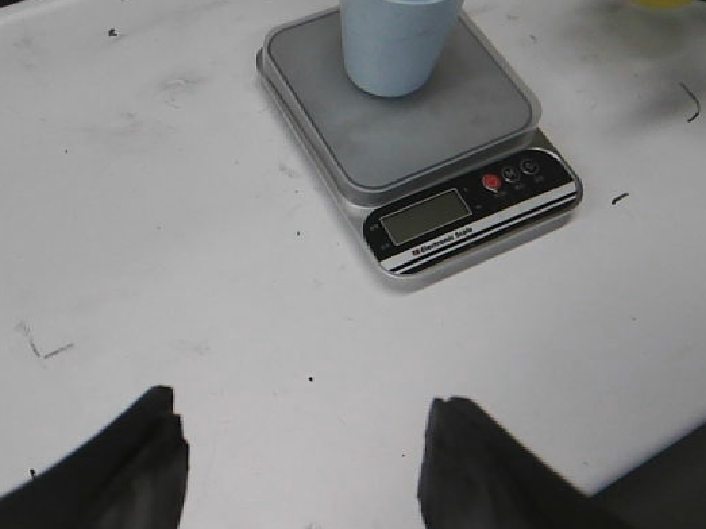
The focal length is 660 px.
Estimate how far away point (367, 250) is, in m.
0.39
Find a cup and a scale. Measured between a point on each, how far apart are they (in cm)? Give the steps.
Cup: pixel (394, 33), depth ≈ 36.2 cm
Scale: pixel (443, 176), depth ≈ 40.9 cm
Difference across the image ≈ 7.8 cm
Depth difference = 40.9 - 36.2 = 4.7 cm
Distance = sqrt(difference across the image^2 + depth difference^2) = sqrt(7.8^2 + 4.7^2) = 9.1 cm
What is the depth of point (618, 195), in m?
0.44
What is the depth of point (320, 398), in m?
0.37
